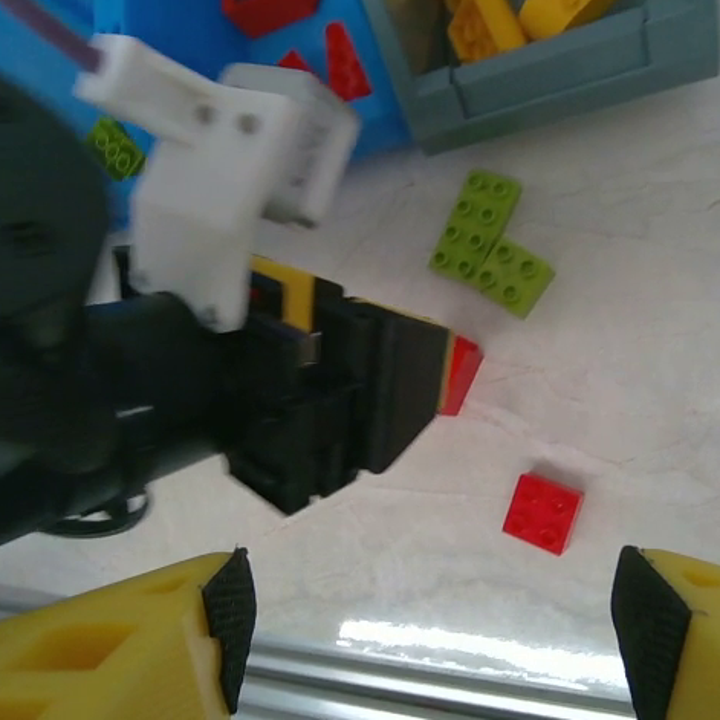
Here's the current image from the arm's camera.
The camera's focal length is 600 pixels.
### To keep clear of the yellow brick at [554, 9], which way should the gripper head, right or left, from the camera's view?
Left

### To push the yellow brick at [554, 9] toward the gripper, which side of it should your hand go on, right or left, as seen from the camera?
Right

